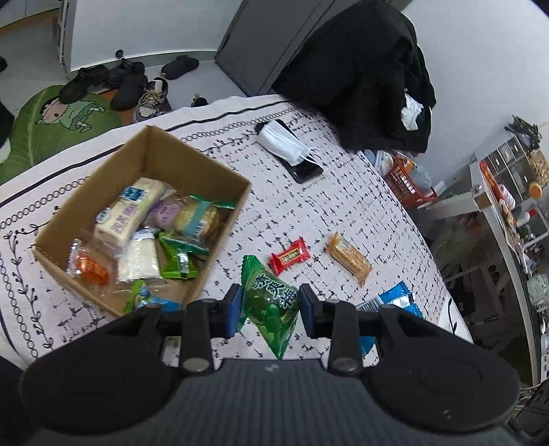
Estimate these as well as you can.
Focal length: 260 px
| depth to the patterned tablecloth at (343,192) | 499 mm. |
| depth to pixel (274,228) | 388 mm. |
| depth to the green packet at (269,302) | 137 mm. |
| depth to the white face mask at (283,142) | 438 mm. |
| depth to the red candy bar at (289,256) | 361 mm. |
| depth to the orange cracker pack at (348,259) | 397 mm. |
| depth at the dark phone at (307,170) | 472 mm. |
